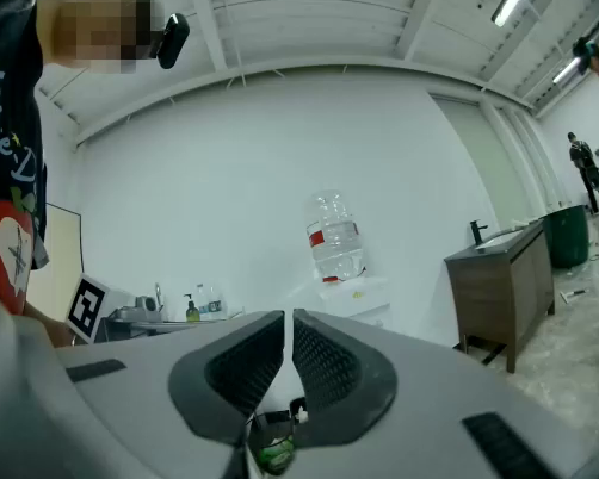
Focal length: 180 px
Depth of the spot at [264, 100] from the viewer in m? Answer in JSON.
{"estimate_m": 1.30}
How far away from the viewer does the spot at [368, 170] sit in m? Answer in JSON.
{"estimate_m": 1.22}
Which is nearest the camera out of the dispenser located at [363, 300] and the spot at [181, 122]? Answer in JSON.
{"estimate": "dispenser located at [363, 300]"}
